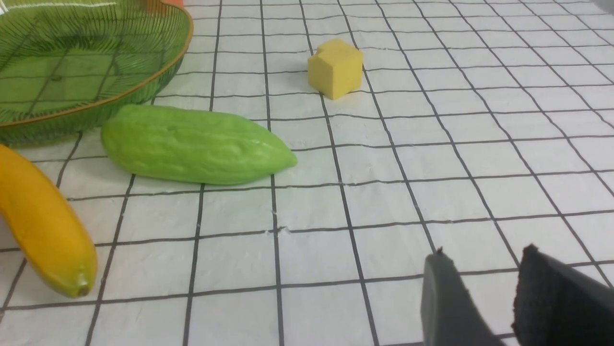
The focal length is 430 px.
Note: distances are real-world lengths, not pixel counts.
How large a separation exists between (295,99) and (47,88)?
21.5 cm

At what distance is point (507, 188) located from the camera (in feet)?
1.02

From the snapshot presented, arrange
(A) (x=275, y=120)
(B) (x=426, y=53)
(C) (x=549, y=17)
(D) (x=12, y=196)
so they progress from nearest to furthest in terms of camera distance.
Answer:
(D) (x=12, y=196)
(A) (x=275, y=120)
(B) (x=426, y=53)
(C) (x=549, y=17)

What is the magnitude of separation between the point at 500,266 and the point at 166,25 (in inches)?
14.50

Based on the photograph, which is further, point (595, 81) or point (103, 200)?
point (595, 81)

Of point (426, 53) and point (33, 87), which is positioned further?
point (426, 53)

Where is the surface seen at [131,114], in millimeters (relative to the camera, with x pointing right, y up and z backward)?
(-121, 43, -287)

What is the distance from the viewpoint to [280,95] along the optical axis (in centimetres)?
38.8

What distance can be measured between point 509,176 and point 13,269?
0.33m

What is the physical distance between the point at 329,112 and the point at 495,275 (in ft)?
0.62

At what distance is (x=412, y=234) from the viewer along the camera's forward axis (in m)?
0.28

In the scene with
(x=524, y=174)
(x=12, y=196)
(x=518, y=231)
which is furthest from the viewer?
(x=524, y=174)

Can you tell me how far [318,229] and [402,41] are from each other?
0.29m

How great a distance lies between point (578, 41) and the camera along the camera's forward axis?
494 millimetres

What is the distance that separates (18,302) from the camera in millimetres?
232

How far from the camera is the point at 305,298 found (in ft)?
0.79

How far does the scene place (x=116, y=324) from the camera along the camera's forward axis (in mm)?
225

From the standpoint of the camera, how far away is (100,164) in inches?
12.31

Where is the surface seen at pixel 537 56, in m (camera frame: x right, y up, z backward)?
(0.234, 0.131, -0.462)

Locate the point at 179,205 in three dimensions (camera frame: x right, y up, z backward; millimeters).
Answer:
(-90, -16, -286)

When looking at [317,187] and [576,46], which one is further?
[576,46]

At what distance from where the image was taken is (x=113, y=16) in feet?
1.46

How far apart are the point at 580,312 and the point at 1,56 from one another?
496 millimetres
